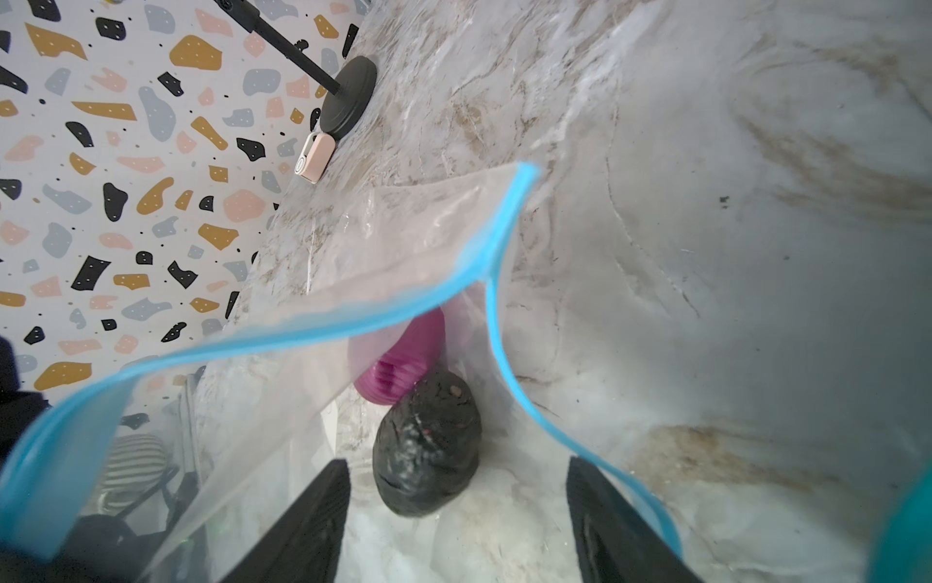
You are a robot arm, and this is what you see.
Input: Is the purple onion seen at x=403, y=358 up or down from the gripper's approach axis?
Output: Down.
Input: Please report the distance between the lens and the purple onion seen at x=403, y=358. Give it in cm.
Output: 20.7 cm.
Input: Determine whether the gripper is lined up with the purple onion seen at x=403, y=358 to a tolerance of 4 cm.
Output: Nope.
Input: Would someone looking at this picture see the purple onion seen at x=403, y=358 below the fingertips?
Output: Nope.
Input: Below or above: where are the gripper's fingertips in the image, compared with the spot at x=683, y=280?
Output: Below.
